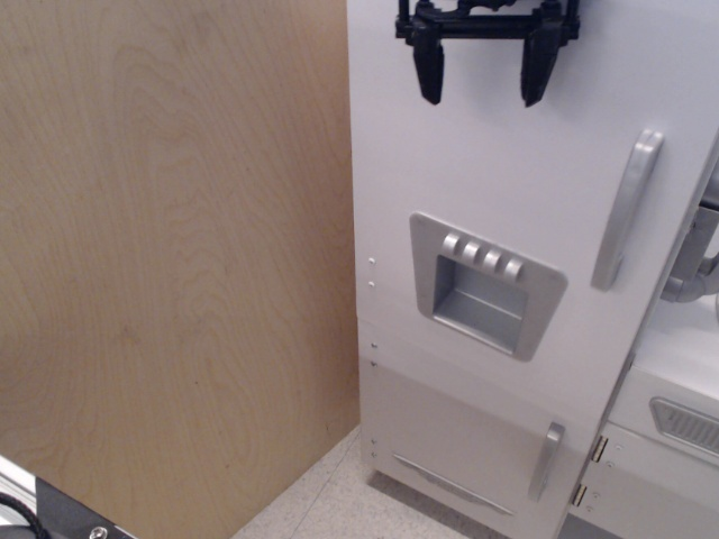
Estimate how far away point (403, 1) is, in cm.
37.6
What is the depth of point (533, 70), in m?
0.382
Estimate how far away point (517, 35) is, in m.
0.379
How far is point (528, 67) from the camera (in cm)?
38.7
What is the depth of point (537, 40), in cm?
36.9
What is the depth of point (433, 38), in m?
0.377
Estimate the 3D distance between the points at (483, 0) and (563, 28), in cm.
4.9
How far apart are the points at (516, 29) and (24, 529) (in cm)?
33.6
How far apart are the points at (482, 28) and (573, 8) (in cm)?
4.9
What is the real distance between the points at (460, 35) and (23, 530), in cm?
32.0
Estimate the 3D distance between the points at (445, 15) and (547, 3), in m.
0.056
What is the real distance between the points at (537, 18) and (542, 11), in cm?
0.6
